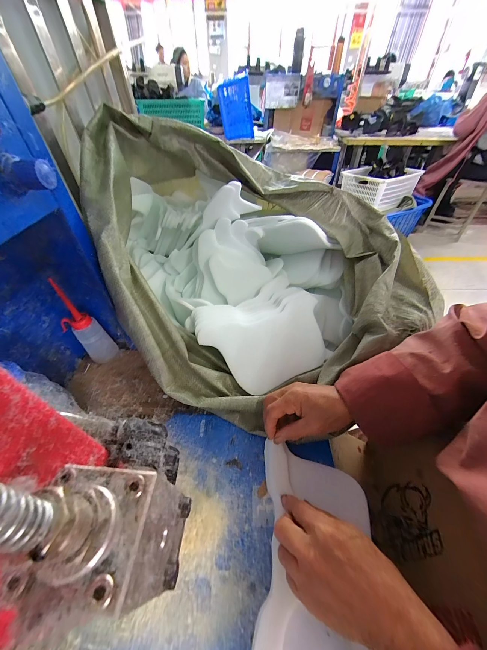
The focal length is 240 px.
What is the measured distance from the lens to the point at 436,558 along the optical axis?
29.0 cm

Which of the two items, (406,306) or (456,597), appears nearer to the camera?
(456,597)

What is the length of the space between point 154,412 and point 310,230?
18.46 inches

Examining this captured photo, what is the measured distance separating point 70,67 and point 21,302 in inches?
21.85

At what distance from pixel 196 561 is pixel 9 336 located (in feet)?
1.328

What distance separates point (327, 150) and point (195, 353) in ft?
7.612

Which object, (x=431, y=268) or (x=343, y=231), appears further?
(x=431, y=268)

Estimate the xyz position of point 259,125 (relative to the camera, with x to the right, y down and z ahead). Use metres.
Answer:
(0.145, -1.817, 2.209)

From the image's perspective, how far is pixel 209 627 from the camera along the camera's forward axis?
0.260 metres

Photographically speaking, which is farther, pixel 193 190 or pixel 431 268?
pixel 431 268

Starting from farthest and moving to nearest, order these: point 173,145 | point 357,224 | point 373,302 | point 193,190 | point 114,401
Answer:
1. point 193,190
2. point 357,224
3. point 173,145
4. point 114,401
5. point 373,302

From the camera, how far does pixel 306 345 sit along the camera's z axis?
0.484 m

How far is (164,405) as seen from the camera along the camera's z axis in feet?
1.428

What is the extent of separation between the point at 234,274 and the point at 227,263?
0.026 meters

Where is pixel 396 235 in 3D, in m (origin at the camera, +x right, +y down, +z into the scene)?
(0.302, -0.177, 0.480)

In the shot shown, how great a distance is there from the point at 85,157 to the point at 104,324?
29.2 centimetres

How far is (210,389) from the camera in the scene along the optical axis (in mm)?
414

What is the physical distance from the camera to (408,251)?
19.57 inches

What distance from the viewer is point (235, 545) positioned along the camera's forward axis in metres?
0.307

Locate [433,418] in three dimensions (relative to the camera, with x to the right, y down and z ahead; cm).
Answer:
(23.4, 11.5, 30.0)

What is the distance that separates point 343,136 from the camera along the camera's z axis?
2070 millimetres

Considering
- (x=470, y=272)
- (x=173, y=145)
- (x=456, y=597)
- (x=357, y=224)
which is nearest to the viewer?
(x=456, y=597)

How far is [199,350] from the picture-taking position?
1.463ft
